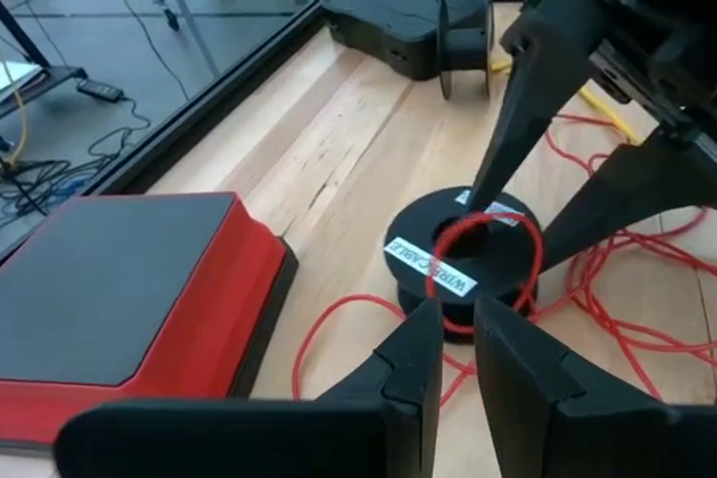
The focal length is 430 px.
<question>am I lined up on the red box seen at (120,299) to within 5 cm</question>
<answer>no</answer>
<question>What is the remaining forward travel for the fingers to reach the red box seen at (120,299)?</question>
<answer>approximately 5 cm</answer>
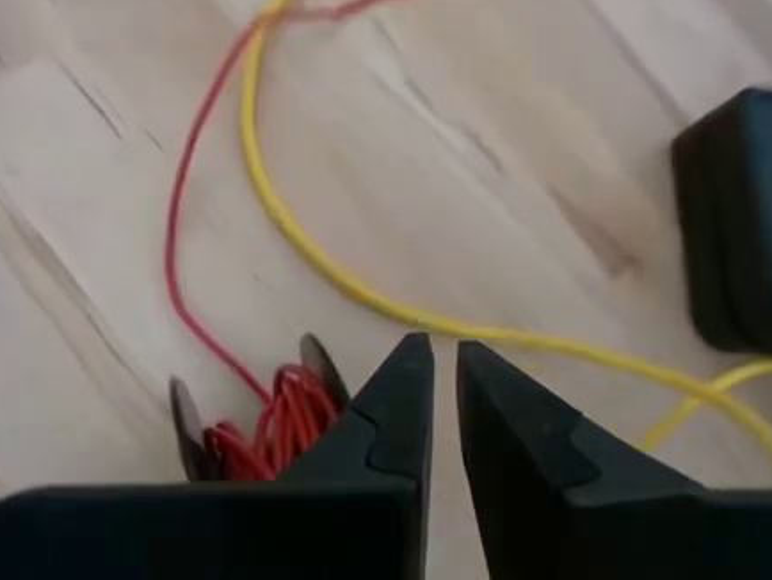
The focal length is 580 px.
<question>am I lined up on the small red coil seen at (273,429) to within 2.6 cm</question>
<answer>no</answer>
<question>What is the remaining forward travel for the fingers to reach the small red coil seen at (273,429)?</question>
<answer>approximately 2 cm</answer>
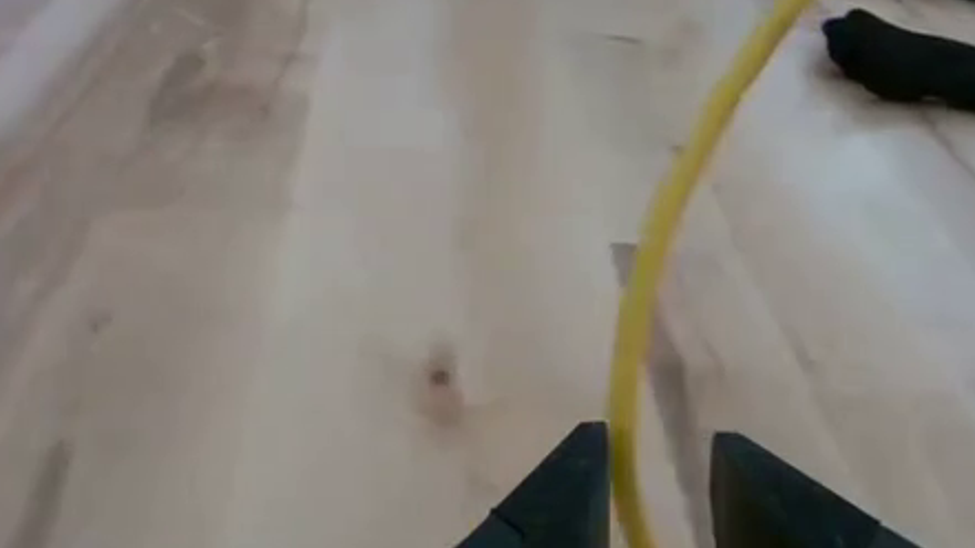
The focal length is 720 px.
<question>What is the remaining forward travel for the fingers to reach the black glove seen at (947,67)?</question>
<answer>approximately 28 cm</answer>
